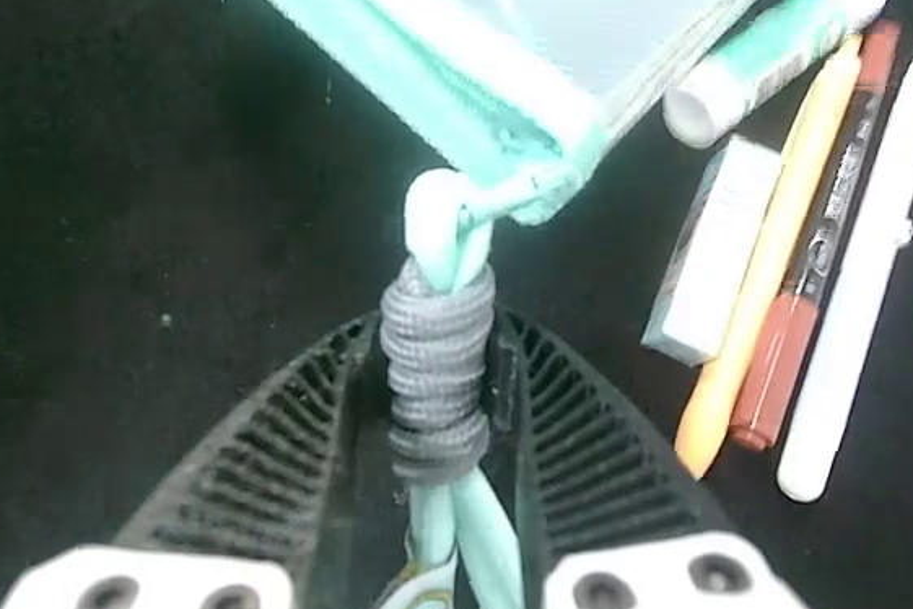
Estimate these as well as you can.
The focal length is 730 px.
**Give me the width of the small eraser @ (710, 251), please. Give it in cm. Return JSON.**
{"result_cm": 1.9}

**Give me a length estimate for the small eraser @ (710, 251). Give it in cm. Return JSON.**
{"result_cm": 6.5}

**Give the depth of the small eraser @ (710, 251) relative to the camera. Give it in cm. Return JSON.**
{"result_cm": 19.5}

